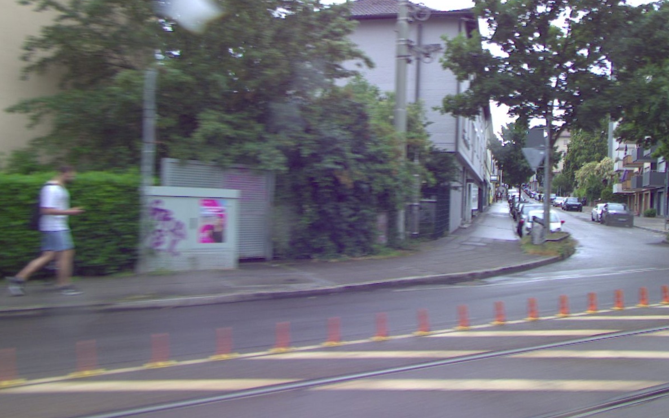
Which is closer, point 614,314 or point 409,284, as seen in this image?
point 614,314

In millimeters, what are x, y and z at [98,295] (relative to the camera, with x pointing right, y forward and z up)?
(-3361, 8135, -1193)

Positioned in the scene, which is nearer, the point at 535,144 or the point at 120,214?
the point at 120,214

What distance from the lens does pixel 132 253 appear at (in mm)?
10367

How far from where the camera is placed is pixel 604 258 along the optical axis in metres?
15.8

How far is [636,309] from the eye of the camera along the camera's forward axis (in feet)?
25.4

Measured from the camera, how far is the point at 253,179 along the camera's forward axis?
12680 millimetres

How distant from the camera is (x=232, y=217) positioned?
1136 cm

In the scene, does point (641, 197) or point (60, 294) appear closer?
point (60, 294)

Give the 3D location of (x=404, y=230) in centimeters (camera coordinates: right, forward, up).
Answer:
(211, 1667, -62)

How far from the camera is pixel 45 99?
11.9 meters

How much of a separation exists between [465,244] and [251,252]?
7.57 metres

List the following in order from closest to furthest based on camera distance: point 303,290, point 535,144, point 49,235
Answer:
point 49,235, point 303,290, point 535,144

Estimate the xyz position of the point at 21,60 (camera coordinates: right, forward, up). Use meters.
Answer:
(-7.27, 13.20, 3.33)

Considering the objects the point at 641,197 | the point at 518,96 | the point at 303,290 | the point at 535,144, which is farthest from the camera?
the point at 641,197

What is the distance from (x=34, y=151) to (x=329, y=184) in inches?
248

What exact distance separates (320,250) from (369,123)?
125 inches

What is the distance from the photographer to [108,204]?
10.1 m

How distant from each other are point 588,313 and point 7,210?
29.8 ft

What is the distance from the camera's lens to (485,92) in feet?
65.2

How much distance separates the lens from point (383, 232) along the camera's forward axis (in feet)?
52.6

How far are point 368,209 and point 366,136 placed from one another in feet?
5.66

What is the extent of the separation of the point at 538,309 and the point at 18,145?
1194cm
